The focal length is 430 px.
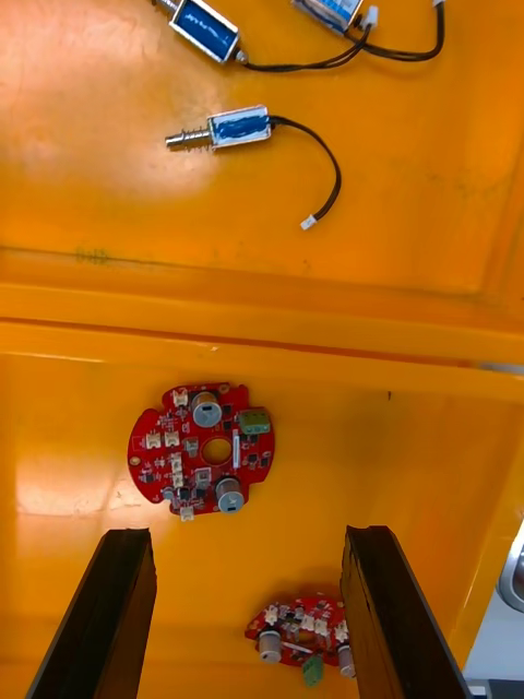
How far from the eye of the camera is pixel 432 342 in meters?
0.20

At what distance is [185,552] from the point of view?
30.1cm

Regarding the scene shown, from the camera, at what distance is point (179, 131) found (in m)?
0.22

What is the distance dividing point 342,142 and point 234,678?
388 mm

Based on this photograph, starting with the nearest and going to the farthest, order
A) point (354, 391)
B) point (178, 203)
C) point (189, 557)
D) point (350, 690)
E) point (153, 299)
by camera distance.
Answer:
point (153, 299) → point (178, 203) → point (354, 391) → point (189, 557) → point (350, 690)

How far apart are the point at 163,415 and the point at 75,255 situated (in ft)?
0.34

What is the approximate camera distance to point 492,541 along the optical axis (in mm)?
233

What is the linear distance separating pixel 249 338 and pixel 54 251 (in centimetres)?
12.7

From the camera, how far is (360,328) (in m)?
0.19

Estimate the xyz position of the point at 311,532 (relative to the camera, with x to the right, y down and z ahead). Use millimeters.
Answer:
(43, 137, 303)

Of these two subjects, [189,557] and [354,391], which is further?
[189,557]

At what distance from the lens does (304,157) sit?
229 mm

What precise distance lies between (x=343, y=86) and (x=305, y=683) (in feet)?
1.36

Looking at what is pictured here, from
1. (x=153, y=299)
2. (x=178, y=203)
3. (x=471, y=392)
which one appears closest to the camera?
(x=153, y=299)

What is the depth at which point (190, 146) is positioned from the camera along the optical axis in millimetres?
223

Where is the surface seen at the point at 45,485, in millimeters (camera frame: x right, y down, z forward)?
(-135, 96, 279)

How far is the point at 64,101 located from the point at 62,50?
0.02 meters

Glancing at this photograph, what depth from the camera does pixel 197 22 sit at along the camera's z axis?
0.640 feet

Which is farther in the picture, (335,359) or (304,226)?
(304,226)

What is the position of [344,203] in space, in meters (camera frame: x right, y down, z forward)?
(0.051, -0.075, 0.237)

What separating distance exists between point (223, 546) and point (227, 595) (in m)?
0.05

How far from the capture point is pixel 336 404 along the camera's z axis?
27.3 centimetres

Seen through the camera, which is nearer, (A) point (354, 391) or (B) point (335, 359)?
(B) point (335, 359)
